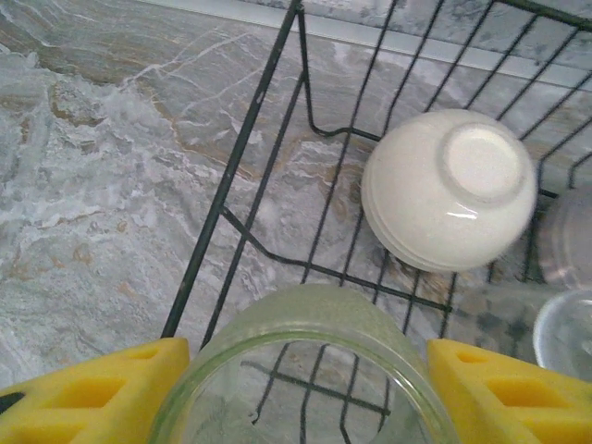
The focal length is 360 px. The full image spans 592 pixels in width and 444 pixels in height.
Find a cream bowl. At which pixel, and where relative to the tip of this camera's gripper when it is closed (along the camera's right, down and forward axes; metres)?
(449, 190), offset (0.083, -0.053, 0.112)

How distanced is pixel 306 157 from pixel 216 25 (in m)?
0.147

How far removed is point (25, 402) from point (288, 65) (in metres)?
0.307

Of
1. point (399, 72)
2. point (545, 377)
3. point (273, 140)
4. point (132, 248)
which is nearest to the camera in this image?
point (545, 377)

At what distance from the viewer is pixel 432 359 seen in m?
0.082

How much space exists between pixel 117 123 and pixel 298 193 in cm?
15.8

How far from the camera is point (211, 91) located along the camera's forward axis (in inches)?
11.98

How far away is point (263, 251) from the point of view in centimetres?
27.3

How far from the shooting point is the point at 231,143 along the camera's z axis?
295 mm

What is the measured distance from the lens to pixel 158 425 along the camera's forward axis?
0.234ft

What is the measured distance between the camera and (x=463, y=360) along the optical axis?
0.257 ft

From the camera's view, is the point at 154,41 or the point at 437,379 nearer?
the point at 437,379

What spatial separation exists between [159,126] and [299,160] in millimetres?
117

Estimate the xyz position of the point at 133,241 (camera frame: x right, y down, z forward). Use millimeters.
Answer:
(-126, 15, 273)

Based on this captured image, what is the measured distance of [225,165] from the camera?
29.1 centimetres

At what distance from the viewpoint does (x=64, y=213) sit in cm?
27.5

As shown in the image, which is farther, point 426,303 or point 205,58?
point 205,58

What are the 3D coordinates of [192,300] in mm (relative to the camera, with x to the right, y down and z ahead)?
(-79, 57, 267)

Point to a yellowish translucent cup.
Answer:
(305, 324)
